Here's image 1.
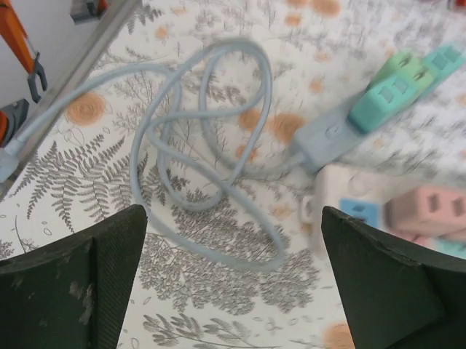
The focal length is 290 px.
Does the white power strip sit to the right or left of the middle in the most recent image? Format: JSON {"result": "right"}
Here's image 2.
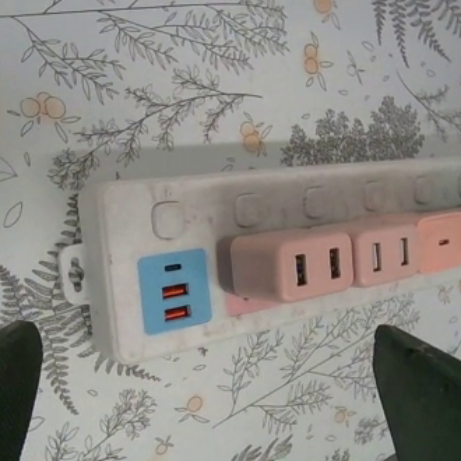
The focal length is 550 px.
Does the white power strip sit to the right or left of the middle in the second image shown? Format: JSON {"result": "left"}
